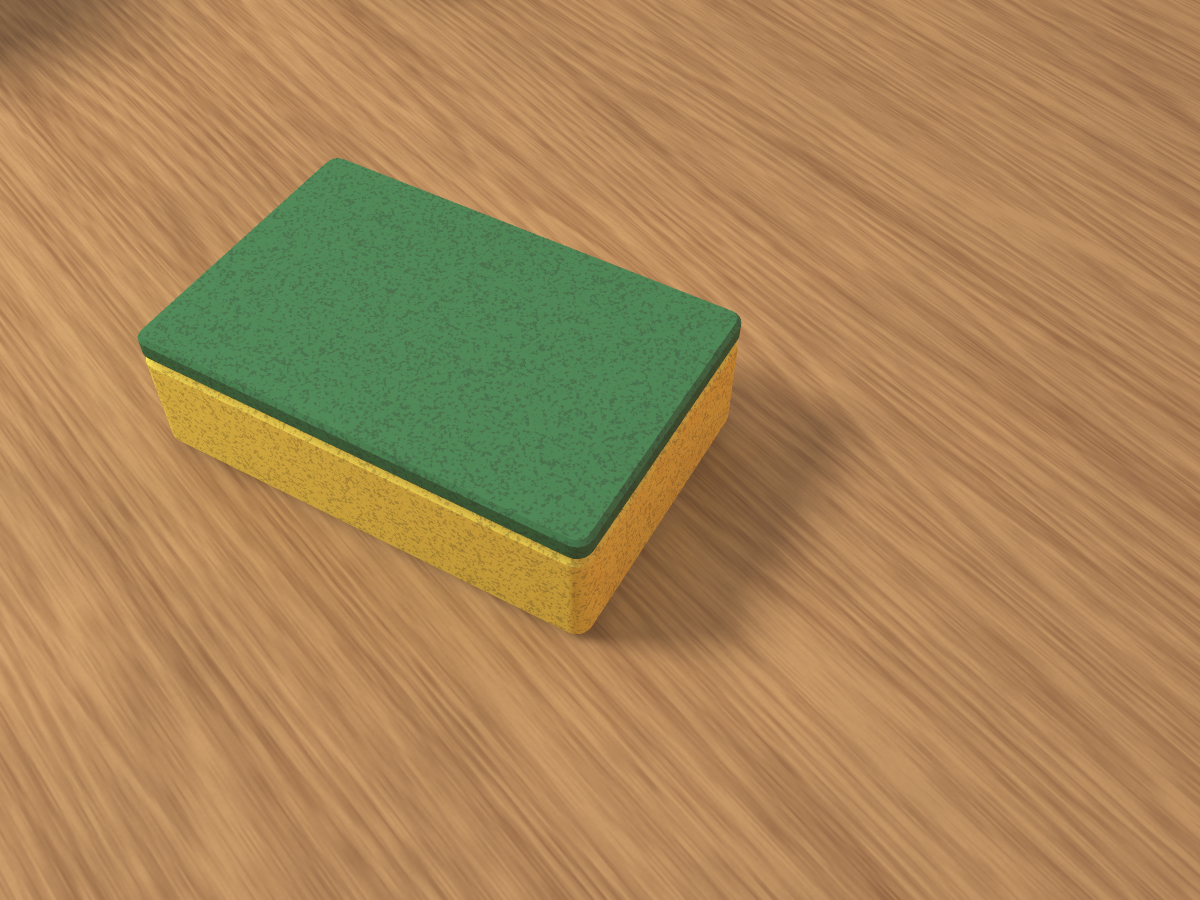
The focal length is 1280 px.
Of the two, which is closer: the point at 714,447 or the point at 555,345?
the point at 555,345

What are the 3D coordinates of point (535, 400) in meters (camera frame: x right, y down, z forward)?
(-0.014, -0.010, 0.271)

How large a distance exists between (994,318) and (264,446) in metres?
0.19

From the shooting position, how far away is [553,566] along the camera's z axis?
0.844ft

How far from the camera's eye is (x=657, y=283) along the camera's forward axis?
0.965 feet

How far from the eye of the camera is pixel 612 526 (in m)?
0.26

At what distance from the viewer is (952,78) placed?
0.41 meters

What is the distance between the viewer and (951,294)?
344 mm

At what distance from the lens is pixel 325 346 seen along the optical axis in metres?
0.28

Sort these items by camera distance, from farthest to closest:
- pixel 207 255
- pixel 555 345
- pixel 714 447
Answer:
pixel 207 255, pixel 714 447, pixel 555 345

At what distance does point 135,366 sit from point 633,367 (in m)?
0.13

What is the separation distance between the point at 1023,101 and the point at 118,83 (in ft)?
0.92

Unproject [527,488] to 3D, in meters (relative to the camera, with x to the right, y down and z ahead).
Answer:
(-0.014, 0.008, 0.256)

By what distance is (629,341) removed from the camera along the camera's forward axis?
0.28m

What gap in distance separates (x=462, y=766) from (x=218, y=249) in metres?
0.17

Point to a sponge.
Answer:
(449, 385)

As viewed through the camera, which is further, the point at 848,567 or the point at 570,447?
the point at 848,567

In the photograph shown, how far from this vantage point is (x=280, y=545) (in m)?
0.29
